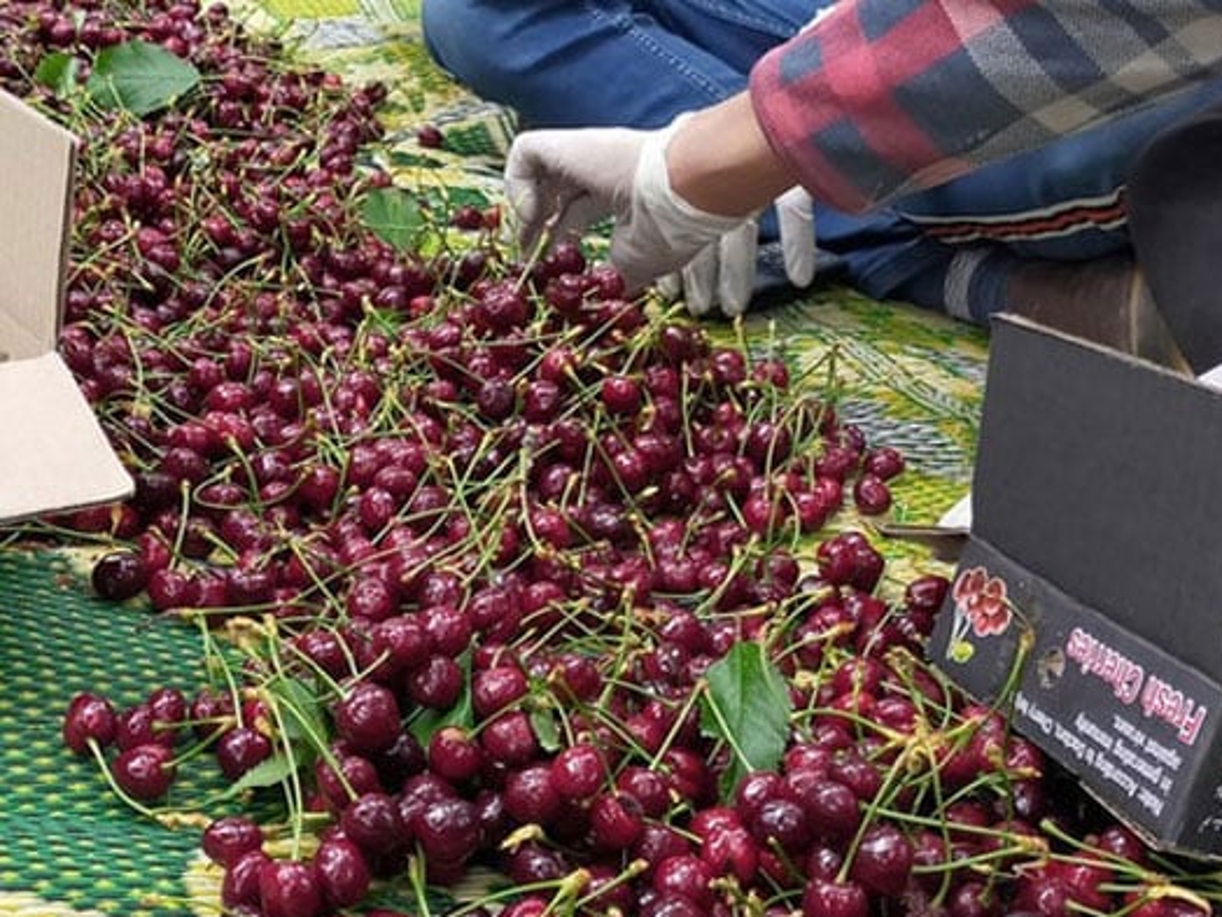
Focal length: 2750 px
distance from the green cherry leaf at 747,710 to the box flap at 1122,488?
I'd say 170 mm.
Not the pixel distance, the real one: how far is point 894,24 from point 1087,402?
It's about 373 mm.
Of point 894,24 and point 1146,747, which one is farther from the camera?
Point 894,24 is more distant.
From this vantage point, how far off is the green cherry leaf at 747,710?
The depth is 1080 mm.
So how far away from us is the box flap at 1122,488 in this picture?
It's about 1056 mm away.
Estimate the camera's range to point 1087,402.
About 1063 mm from the camera.
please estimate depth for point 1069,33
Its depth is about 1331 mm.
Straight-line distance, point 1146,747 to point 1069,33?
About 432 mm.
